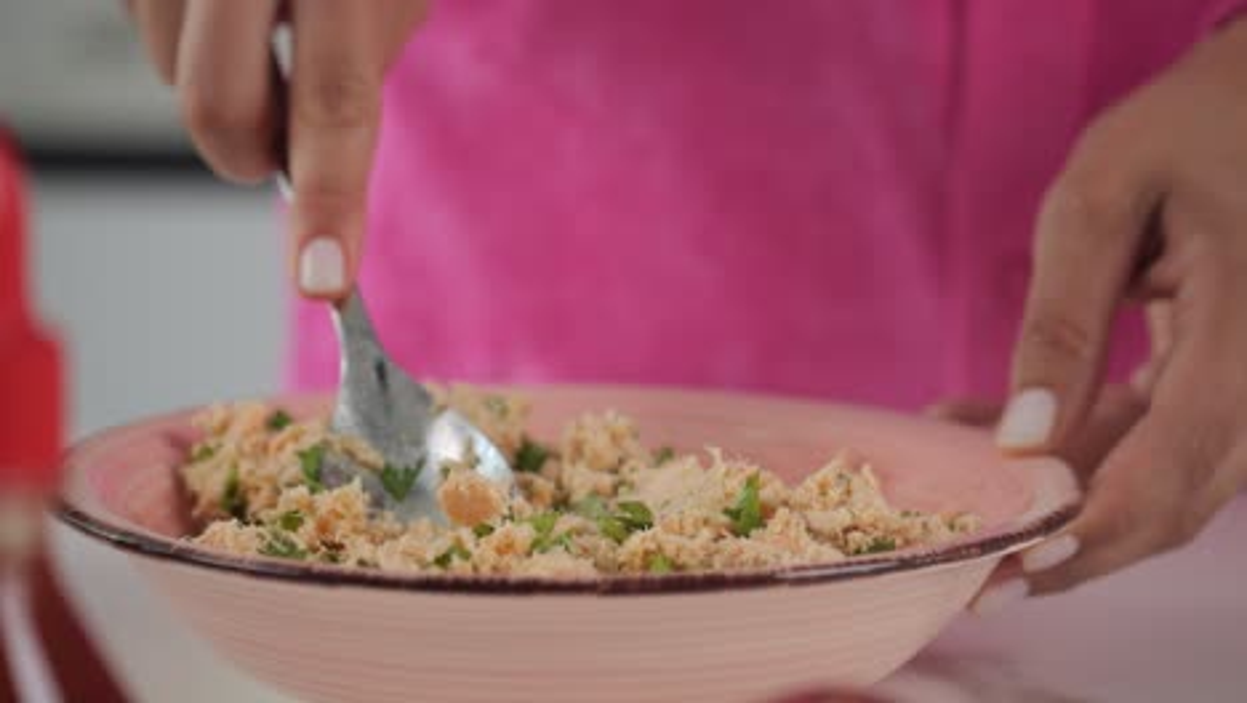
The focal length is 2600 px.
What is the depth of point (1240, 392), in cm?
60.1
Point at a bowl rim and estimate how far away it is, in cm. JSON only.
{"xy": [563, 584], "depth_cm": 46.7}
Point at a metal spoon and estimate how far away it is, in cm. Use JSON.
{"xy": [390, 395], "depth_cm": 60.4}
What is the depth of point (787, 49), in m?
0.775
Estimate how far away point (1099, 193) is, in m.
0.612
